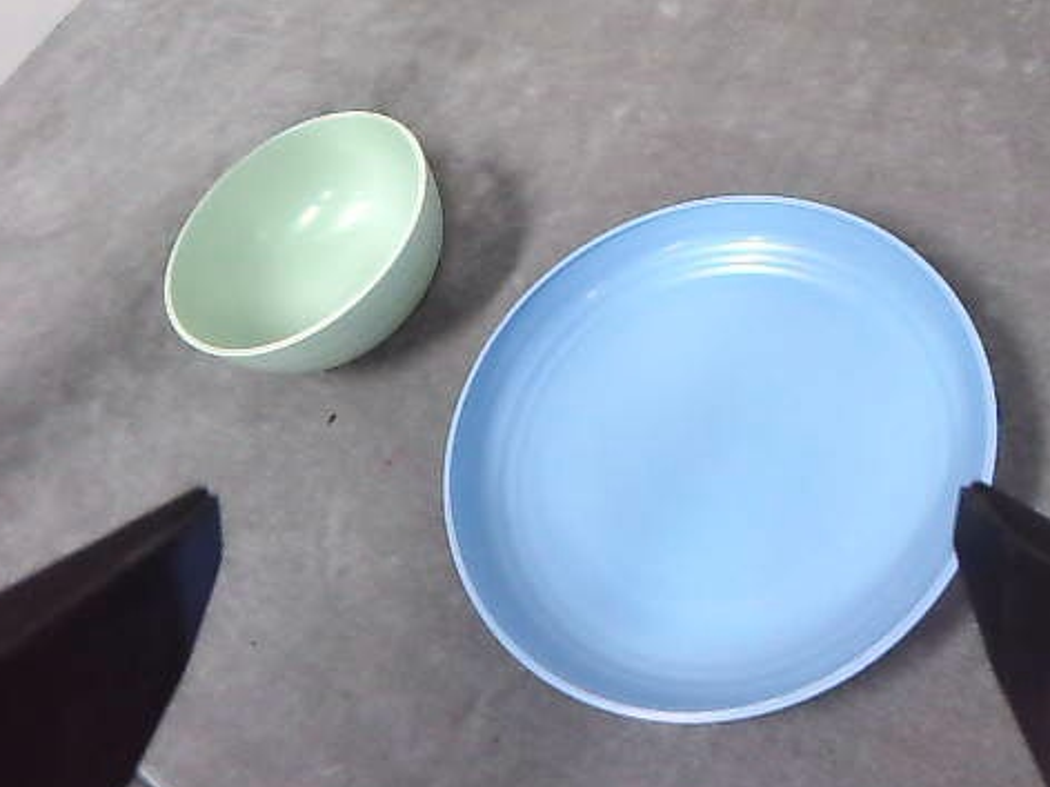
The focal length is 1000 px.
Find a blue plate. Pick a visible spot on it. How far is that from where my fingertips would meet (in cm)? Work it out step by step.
Where the fingertips would meet: pixel (595, 517), depth ~ 12.3 cm
Blue plate: pixel (719, 430), depth ~ 37.2 cm
Ahead = object depth - fingertip depth = 37.2 - 12.3 = 24.9 cm
Right of the fingertips ~ 4.8 cm
Down from the fingertips ~ 2.7 cm
Distance = sqrt(ahead**2 + right**2 + down**2) = sqrt(24.9**2 + 4.8**2 + 2.7**2) = 25.5 cm
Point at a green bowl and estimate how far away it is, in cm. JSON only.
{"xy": [305, 256], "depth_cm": 52.6}
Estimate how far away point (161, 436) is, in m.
0.489
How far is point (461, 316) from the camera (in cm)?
45.9
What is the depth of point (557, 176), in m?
0.487
